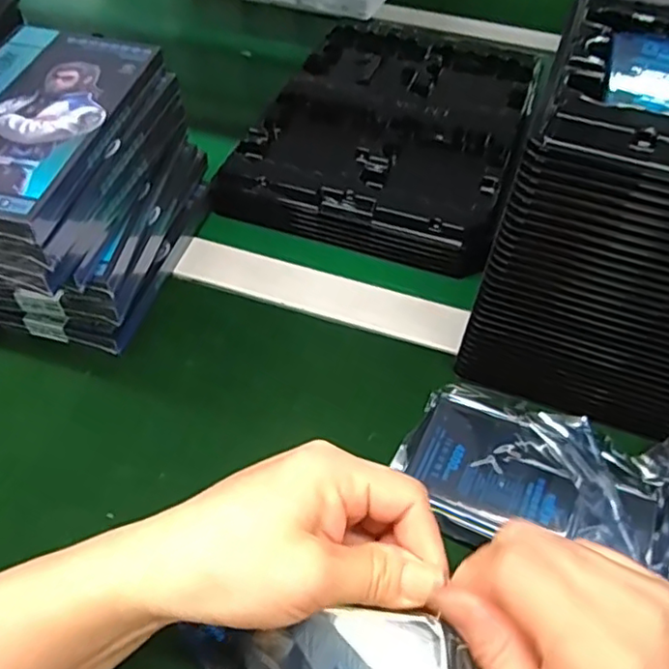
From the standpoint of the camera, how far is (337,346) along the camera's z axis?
0.42 meters

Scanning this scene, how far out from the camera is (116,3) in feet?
2.50

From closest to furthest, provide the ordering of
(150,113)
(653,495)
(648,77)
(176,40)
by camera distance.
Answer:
(648,77) → (653,495) → (150,113) → (176,40)

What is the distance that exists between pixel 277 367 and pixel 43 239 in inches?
6.36

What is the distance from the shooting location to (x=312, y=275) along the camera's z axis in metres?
0.46

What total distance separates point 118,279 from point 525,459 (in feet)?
0.85

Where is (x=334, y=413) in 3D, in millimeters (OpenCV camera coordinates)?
(0, 49, 381)

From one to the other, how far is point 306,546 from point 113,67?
306 millimetres

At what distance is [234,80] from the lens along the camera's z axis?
0.83 m

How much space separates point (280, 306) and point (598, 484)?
0.762 feet

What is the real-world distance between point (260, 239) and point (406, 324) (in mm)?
148

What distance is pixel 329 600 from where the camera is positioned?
217 millimetres

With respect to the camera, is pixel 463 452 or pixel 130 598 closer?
pixel 130 598

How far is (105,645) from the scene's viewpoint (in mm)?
226

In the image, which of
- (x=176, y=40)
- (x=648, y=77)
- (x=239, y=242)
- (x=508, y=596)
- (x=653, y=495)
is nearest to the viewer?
(x=508, y=596)

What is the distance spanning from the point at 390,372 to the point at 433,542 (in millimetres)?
175

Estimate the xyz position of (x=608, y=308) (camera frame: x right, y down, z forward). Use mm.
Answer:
(145, -14, 326)

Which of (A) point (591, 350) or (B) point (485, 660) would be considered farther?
(A) point (591, 350)

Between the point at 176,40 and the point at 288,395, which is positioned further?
the point at 176,40

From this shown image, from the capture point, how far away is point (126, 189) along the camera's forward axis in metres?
0.37

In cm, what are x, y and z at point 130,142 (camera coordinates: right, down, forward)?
(-12.0, -11.3, 36.1)

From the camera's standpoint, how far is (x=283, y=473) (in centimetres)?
23.2

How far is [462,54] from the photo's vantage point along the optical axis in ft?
2.02
